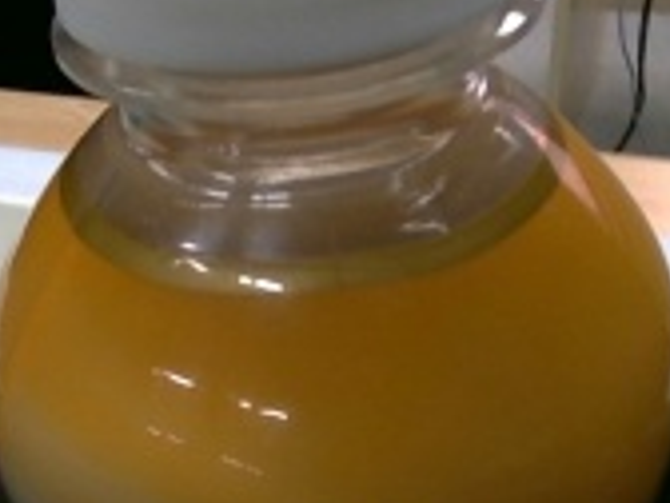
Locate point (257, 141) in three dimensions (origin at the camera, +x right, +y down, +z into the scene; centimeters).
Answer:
(-0.6, -0.8, 6.4)

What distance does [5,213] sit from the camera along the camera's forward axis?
281 mm

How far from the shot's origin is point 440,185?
0.221 ft

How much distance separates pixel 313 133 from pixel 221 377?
1.9 centimetres

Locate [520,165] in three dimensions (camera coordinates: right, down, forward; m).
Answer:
(0.014, -0.007, 0.071)

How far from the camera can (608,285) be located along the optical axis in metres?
0.072

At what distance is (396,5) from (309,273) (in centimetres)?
1.9

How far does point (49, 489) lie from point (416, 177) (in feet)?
0.126

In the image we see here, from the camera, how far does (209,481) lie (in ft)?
0.202

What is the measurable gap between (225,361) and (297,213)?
0.012 m

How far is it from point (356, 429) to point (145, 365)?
0.017 metres

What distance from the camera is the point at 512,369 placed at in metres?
0.065

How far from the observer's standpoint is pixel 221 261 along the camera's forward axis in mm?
65

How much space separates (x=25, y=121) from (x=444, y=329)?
20.79 inches

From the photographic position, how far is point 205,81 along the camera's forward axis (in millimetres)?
61

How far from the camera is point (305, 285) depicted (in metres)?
0.064

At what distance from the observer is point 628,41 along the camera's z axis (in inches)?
58.06

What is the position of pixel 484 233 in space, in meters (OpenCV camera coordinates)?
(0.011, -0.001, 0.067)
